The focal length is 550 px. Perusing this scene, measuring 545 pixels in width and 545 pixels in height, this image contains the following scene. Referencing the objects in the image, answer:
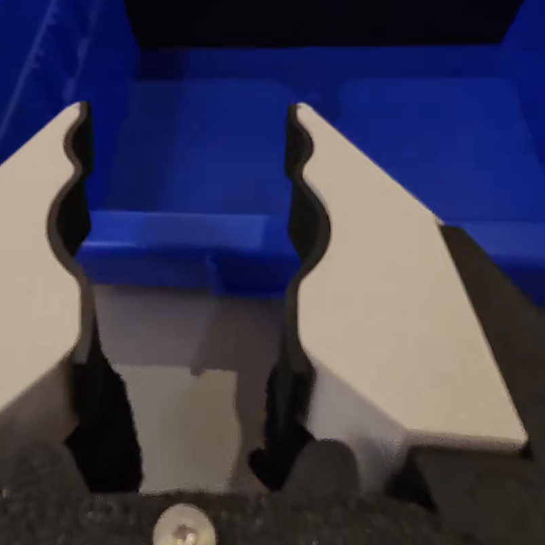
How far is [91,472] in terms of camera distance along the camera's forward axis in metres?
0.18

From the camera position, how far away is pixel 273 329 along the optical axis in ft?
0.68

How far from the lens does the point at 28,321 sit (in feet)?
0.24

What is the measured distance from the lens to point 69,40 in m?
0.19

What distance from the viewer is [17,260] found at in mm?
81

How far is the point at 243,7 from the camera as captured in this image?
245mm

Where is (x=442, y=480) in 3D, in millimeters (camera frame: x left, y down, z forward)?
(-17, 21, 66)

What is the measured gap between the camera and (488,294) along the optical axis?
87 millimetres

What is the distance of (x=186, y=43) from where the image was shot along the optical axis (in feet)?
0.87

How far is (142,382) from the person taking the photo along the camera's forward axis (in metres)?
0.20
